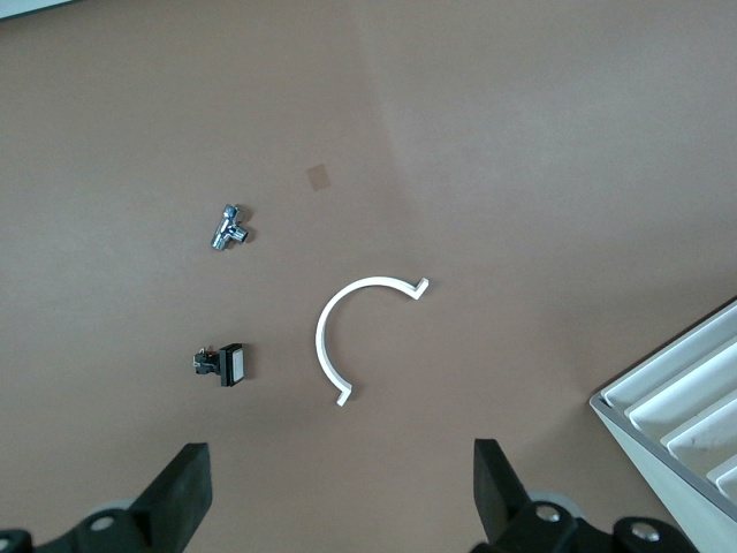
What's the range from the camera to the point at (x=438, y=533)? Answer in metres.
0.613 m.
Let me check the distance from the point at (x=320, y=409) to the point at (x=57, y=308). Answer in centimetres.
38.0 cm.
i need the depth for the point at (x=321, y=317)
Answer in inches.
22.5 in.
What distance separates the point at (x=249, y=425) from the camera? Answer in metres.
0.604 m.
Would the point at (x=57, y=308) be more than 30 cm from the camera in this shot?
Yes.
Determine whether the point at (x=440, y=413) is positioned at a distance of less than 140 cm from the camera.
Yes.
